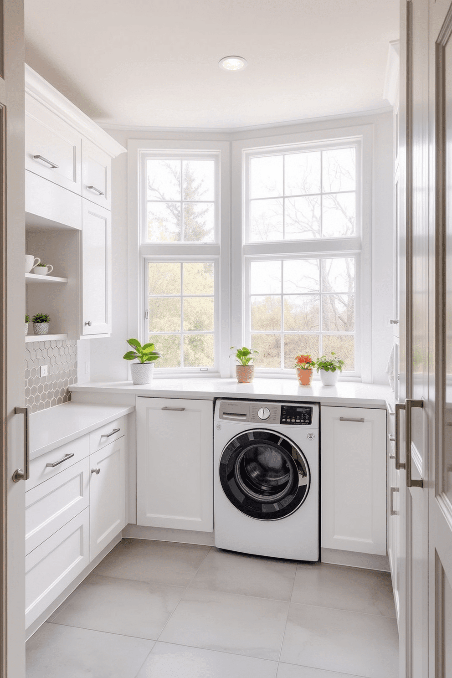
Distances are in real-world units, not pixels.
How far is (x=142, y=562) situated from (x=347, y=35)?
2918 mm

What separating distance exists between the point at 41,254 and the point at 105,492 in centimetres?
138

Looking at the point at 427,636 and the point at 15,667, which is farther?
the point at 15,667

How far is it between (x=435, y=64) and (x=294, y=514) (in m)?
2.29

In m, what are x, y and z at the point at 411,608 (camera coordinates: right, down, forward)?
(0.45, 0.65, 1.14)

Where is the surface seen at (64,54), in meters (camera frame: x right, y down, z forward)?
(-0.82, -1.45, 2.41)

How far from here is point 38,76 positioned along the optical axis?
2.08m

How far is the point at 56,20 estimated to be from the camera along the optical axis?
7.00ft

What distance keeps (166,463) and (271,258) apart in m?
1.59

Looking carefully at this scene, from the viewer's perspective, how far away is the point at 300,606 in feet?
7.34

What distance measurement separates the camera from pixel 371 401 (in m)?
2.52

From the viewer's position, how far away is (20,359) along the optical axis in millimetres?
1251

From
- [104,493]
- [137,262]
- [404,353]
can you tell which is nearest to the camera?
[404,353]

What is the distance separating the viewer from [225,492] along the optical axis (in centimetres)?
270

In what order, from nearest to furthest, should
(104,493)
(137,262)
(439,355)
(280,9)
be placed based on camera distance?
(439,355) < (280,9) < (104,493) < (137,262)

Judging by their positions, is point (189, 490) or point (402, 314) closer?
point (402, 314)

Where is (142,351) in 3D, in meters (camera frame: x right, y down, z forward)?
(-0.55, 0.08, 3.12)

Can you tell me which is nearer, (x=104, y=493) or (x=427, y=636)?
(x=427, y=636)

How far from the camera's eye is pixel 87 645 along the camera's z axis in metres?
1.95

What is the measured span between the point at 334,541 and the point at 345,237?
191cm

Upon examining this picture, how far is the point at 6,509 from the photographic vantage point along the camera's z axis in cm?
118

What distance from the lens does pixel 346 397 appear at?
2.57 metres

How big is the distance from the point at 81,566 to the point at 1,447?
138cm
